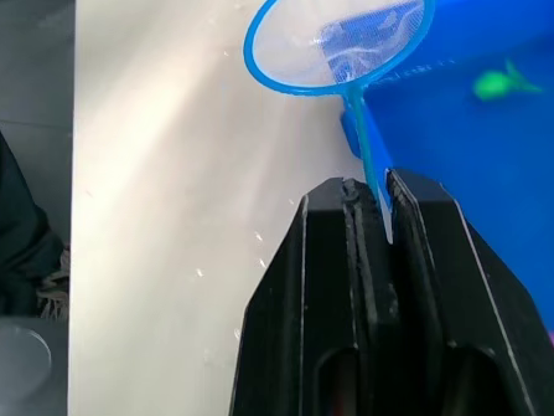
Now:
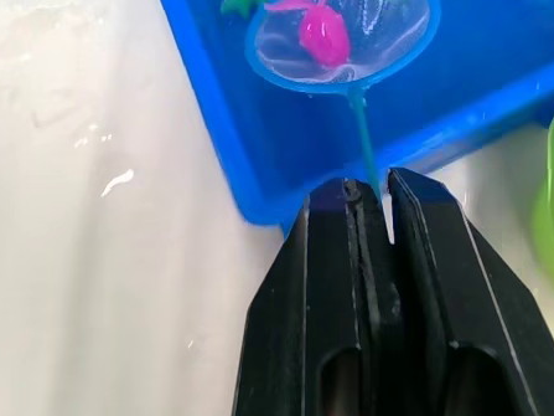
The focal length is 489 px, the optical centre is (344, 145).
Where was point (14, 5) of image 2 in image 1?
[189, 207]
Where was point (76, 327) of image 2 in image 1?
out of view
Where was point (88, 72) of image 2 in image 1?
hidden
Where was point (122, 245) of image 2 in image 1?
out of view
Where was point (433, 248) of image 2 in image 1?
on the gripper
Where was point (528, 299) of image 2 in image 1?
on the gripper
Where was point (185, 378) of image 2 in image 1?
out of view
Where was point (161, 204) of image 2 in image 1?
out of view
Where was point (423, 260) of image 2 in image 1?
on the gripper
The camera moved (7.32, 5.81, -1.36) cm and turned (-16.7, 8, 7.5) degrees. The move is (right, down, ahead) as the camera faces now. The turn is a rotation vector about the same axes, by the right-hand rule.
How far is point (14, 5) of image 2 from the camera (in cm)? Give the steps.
Match in image 1: (189, 207)
Lens distortion: too large to triangulate
Depth by eye ≈ 32.2 cm
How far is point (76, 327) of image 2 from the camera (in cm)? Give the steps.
Match in image 1: out of view, so can't triangulate
Depth by eye ≈ 23.9 cm
